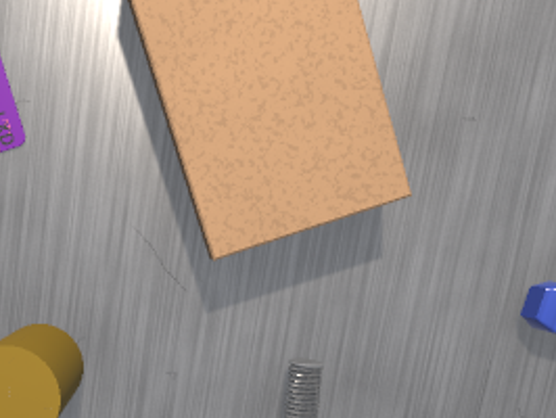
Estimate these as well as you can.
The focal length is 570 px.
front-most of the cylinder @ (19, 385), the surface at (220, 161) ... the cylinder @ (19, 385)
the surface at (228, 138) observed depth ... 0.18 meters
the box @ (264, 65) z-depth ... 0.19 meters
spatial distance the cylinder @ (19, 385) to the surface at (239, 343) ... 0.08 meters
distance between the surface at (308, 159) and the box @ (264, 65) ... 0.03 meters
